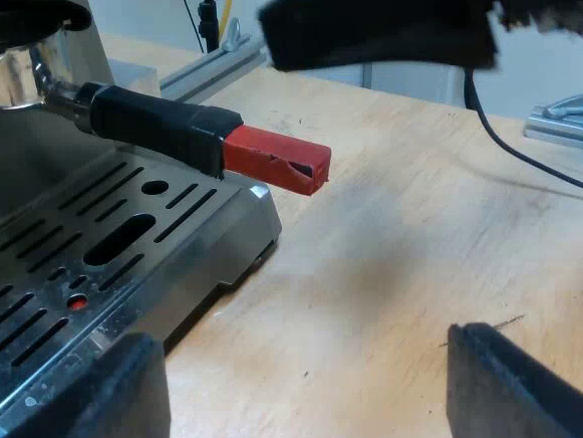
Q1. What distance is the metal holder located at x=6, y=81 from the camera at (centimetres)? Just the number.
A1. 29.4

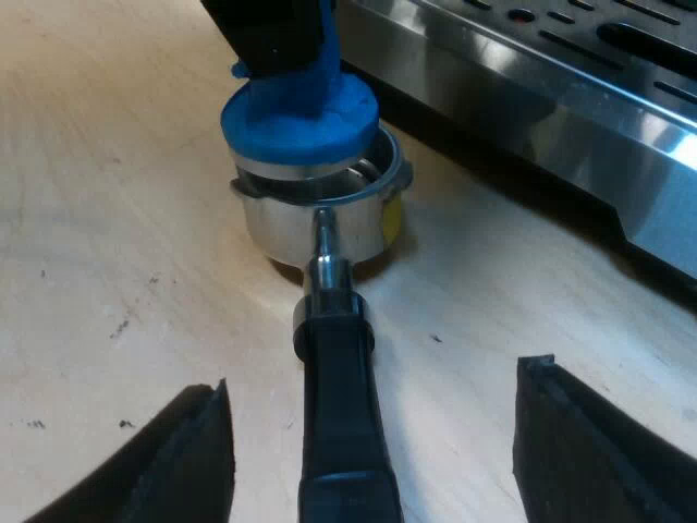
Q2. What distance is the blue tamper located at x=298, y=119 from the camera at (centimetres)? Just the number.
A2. 20.3

